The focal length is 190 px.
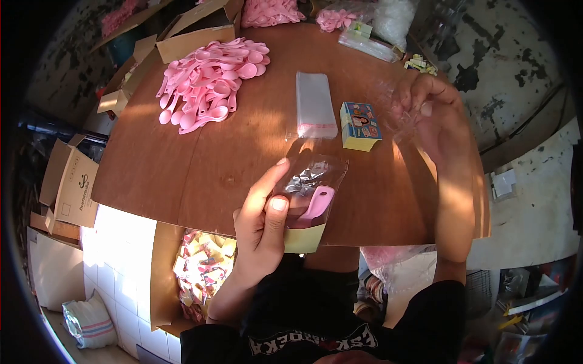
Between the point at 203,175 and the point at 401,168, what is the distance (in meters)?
0.404

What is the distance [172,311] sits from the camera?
70.7 cm

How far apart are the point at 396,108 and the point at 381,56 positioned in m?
0.549

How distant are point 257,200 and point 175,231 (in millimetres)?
910

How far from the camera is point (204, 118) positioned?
1.092ft

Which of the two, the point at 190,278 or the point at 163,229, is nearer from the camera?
the point at 163,229

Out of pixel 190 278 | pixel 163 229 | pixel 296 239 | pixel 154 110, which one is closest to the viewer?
pixel 296 239

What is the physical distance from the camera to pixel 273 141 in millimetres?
347

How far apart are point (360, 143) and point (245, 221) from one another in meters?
0.270

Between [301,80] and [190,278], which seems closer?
[301,80]

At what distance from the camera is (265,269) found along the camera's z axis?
0.629ft

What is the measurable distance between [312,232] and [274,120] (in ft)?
0.794

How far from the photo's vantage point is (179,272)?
0.765 meters

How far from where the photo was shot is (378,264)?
556mm

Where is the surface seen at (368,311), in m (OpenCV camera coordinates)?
(0.440, 0.787, 0.946)

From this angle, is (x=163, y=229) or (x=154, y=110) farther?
(x=163, y=229)

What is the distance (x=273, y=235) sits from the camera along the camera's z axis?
0.180m

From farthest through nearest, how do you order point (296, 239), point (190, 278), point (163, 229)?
1. point (190, 278)
2. point (163, 229)
3. point (296, 239)

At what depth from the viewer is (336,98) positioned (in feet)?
1.326

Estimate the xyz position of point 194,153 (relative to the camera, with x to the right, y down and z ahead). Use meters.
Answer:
(-0.204, -0.065, 0.320)

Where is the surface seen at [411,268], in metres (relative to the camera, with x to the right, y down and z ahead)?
(0.337, 0.246, 0.458)

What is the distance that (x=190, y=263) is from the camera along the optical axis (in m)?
0.778

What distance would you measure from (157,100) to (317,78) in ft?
1.391
